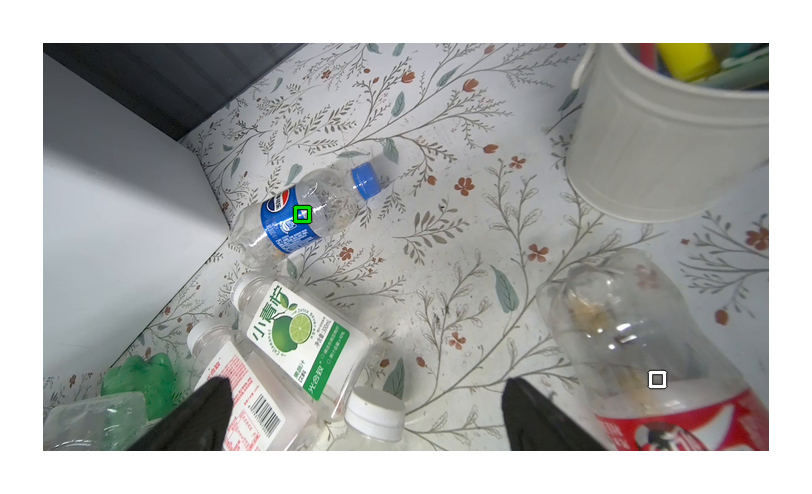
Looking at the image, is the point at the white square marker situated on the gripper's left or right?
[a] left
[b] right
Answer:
b
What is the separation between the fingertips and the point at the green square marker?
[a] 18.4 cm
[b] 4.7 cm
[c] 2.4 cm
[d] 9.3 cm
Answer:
a
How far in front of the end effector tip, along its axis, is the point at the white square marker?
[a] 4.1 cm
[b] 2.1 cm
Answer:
b
